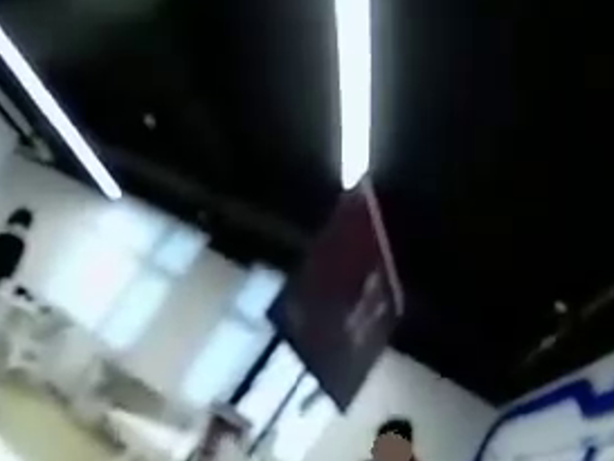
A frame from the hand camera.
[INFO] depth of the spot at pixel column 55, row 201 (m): 4.89
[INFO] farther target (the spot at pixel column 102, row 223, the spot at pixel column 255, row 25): spot at pixel column 102, row 223
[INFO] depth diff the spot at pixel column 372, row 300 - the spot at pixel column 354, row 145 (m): -1.21
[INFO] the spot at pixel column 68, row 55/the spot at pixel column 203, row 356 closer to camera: spot at pixel column 68, row 55
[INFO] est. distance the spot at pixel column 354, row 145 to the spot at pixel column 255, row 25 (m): 0.87
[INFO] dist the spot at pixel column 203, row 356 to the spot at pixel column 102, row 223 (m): 1.89
